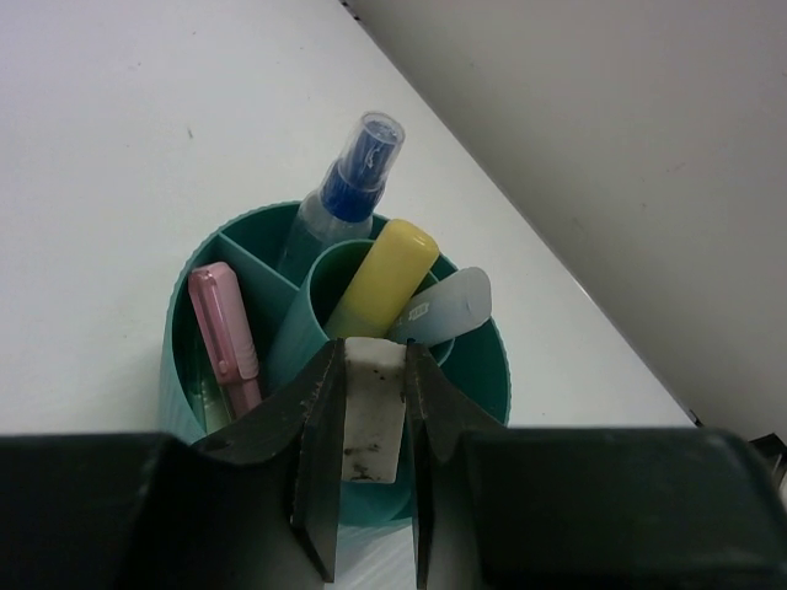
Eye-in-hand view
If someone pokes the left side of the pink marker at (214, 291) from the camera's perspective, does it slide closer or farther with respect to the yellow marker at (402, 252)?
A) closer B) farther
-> A)
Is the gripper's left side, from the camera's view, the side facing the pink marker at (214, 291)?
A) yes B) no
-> A)
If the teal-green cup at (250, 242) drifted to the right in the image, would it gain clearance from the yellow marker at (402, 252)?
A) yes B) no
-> B)
